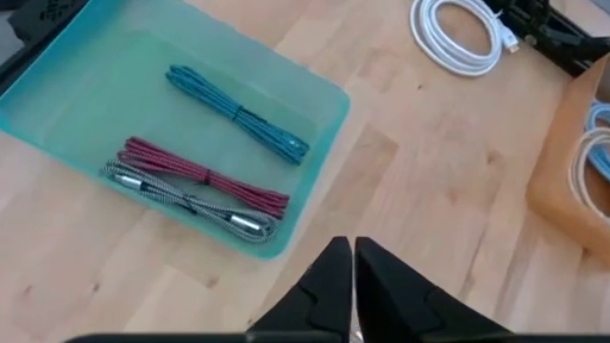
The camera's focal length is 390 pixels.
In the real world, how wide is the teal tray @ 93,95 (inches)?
approximately 11.5 inches
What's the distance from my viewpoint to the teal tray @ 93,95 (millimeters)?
approximately 380 millimeters
